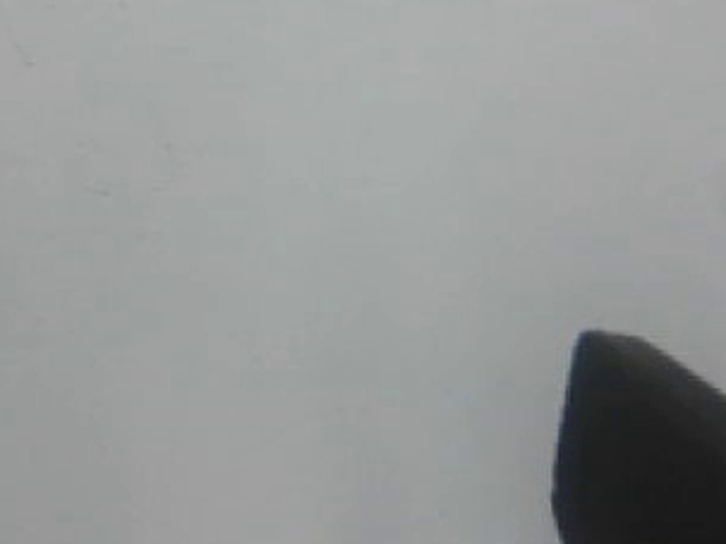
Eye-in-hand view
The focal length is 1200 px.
At what distance from the camera does pixel (708,236) appear?
(A) 279 millimetres (B) 439 millimetres

(B)

How far is pixel (566,339) from where the picture was taken?
(A) 410 millimetres (B) 778 millimetres

(A)

Report the depth value at pixel (406,526).
(A) 210 millimetres (B) 370 millimetres

(B)

